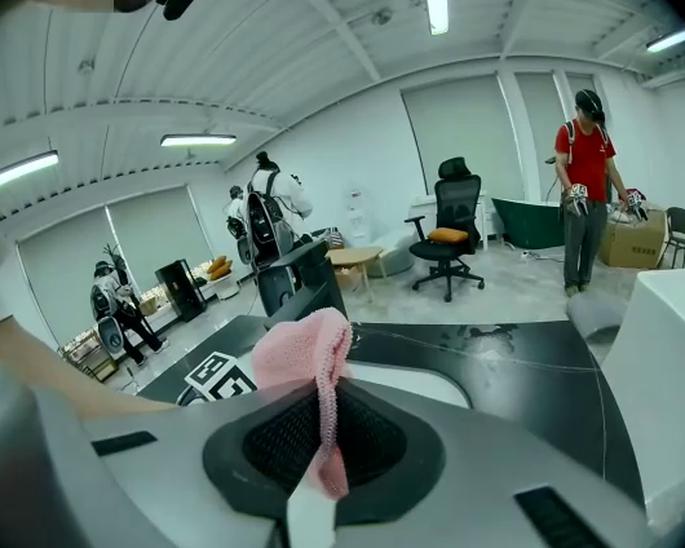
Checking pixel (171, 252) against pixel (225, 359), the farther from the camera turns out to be pixel (171, 252).
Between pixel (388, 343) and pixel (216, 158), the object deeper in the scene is pixel (216, 158).
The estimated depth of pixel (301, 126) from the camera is 2.96 m.
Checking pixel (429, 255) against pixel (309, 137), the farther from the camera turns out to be pixel (309, 137).
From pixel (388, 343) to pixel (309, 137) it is 3.74 m.
